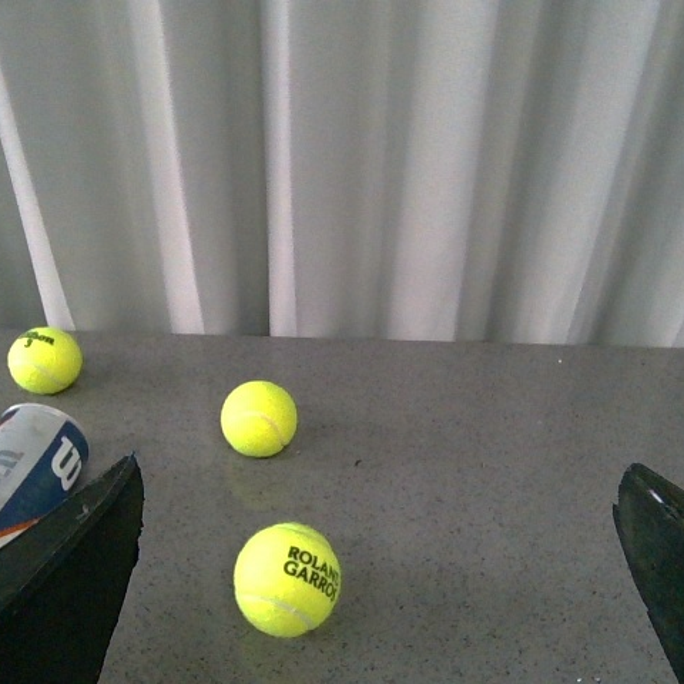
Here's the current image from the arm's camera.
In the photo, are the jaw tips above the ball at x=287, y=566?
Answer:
Yep.
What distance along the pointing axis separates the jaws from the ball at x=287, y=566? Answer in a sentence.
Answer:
The gripper's remaining advance to be level with the ball at x=287, y=566 is 151mm.
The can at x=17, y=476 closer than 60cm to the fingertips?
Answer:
yep
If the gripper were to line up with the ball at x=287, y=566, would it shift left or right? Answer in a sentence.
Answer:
Compared with the jaws, the ball at x=287, y=566 is off to the left.
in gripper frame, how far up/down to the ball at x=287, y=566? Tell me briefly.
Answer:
You'd move 211mm down.
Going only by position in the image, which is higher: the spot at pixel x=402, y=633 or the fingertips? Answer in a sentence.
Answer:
The fingertips are higher in the image.
